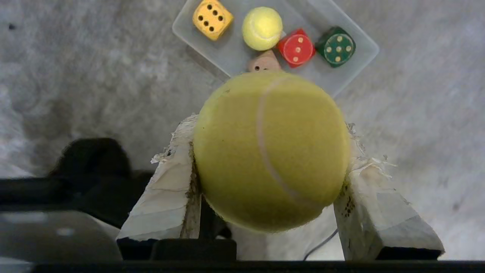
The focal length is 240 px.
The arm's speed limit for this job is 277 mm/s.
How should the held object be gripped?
Firmly, from both sides.
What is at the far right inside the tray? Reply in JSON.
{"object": "dark green die"}
Need depth of the red die at (296, 48) from the camera. Roughly is fine.
Its depth is about 38 cm.
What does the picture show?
A gripper with worn, taped fingers holds a tennis ball above a grey surface, near a tray of dice and another ball.
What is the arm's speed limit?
The arm's speed limit is 277 mm/s.
